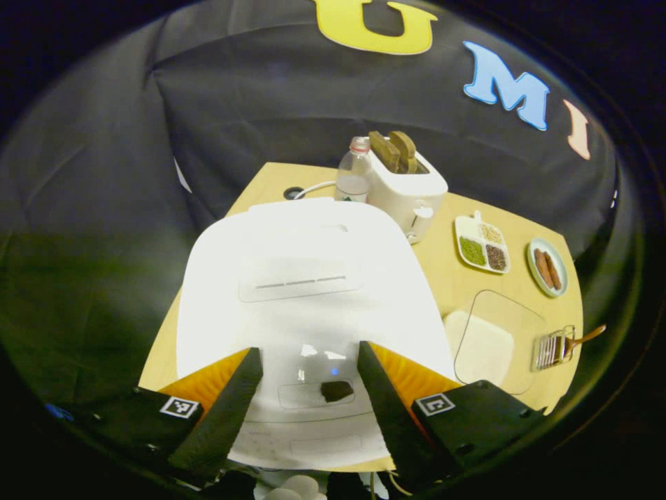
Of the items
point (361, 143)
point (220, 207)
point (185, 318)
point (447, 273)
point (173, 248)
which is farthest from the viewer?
point (220, 207)

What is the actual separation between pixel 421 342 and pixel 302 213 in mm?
198

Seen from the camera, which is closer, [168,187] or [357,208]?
[357,208]

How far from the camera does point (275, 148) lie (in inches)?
24.90

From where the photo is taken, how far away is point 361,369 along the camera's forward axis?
0.143 m

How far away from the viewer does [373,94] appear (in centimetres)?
46.0

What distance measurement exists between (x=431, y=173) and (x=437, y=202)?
67mm

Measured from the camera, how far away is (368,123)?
1.787 feet

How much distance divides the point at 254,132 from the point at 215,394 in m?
0.736

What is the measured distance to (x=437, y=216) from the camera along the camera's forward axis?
0.557 m

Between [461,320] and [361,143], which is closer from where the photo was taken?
[361,143]

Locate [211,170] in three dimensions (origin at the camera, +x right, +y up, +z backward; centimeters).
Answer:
(-45.5, 34.9, -70.2)

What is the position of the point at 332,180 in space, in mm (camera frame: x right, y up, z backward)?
(2, 230, -618)

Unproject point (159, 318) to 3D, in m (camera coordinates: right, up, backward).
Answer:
(-0.753, -0.345, -0.707)

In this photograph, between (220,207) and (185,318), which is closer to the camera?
(185,318)

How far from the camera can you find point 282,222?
243 mm

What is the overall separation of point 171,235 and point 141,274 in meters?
0.226

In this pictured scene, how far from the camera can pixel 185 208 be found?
2.484 feet

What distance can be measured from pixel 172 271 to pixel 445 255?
3.279 ft

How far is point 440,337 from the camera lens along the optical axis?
16.9 centimetres

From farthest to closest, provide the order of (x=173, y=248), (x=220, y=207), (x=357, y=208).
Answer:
(x=220, y=207) > (x=173, y=248) > (x=357, y=208)

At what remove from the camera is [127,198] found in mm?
470

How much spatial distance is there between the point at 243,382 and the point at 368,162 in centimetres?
39.7
